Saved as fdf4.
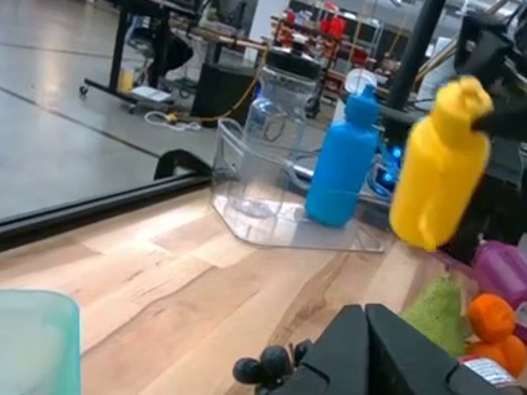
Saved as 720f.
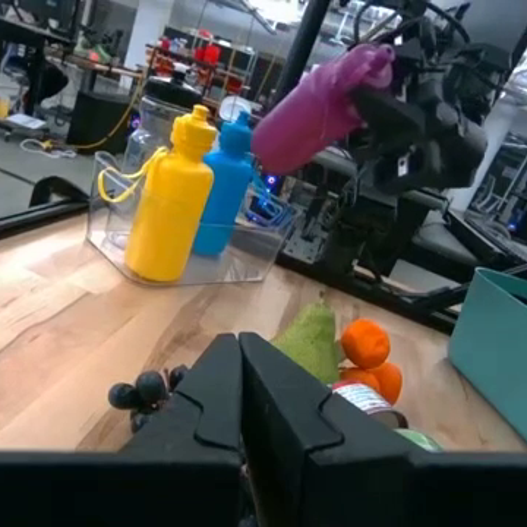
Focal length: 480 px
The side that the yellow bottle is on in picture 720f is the left.
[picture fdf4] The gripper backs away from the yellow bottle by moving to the left.
